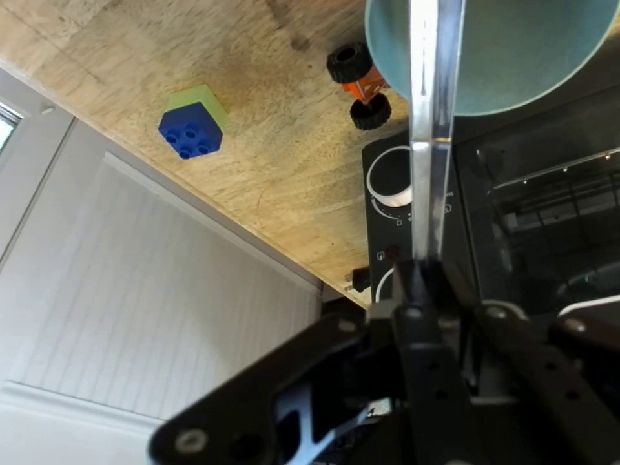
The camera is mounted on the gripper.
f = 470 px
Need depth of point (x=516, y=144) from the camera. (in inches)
Its depth is about 12.1 inches.
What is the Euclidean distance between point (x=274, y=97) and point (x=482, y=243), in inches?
Somewhere around 7.8 inches.
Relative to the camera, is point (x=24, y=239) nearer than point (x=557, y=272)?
no
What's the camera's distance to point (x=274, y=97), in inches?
Estimated at 14.9 inches.
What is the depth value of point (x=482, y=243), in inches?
Approximately 11.3 inches.
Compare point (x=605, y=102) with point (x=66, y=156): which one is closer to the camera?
The closer one is point (x=605, y=102).
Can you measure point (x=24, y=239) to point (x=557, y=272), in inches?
Just about 61.8 inches.
